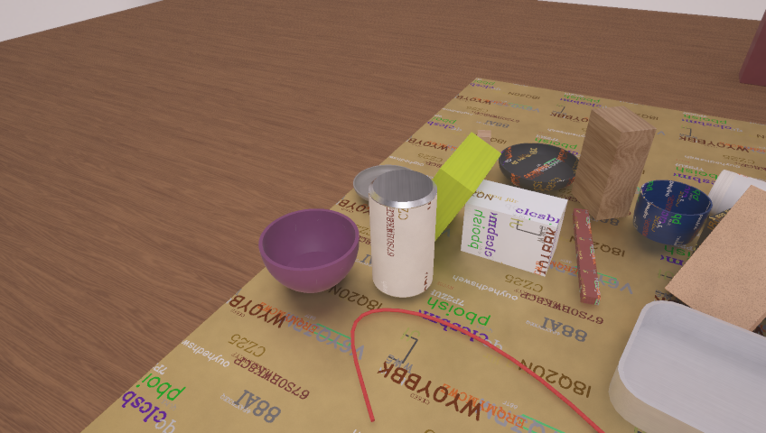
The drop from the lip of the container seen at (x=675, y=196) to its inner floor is 4 centimeters.
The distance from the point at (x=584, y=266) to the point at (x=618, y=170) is 13 centimeters.
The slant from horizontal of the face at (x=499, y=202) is 0 deg.
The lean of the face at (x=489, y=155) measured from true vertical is 63 deg.
